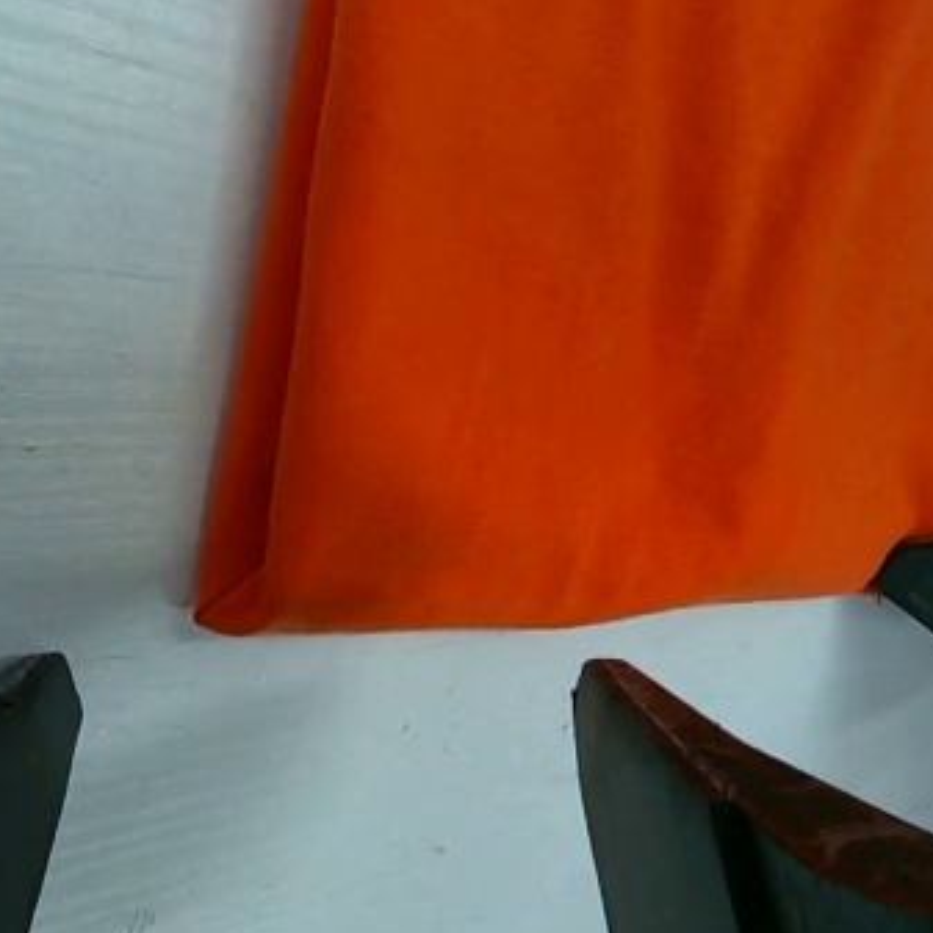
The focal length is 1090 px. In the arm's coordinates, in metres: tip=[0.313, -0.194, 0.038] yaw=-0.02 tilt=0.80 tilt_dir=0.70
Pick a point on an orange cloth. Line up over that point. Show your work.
Orange cloth: at (674, 200)
Where the gripper would land: (254, 639)
Error right in the image: about 0.081 m
Error up in the image: about 0.059 m
Image right, in the arm's axes = (cos(yaw), sin(yaw)) = (cos(-0.02), sin(-0.02)) = (1.000, -0.020)
Image up, in the arm's axes = (-sin(yaw), cos(yaw)) = (0.020, 1.000)
Move = error right * image right + error up * image up = 0.081 * (1.000, -0.020) + 0.059 * (0.020, 1.000) = (0.082, 0.057) m
Target = tip + move = (0.313, -0.194) + (0.082, 0.057) = (0.395, -0.137) m
Distance to move = sqrt(0.082^2 + 0.057^2) = 0.100 m
Lined up before the move (within 0.02 m)? 0.100 >= 0.02, so no
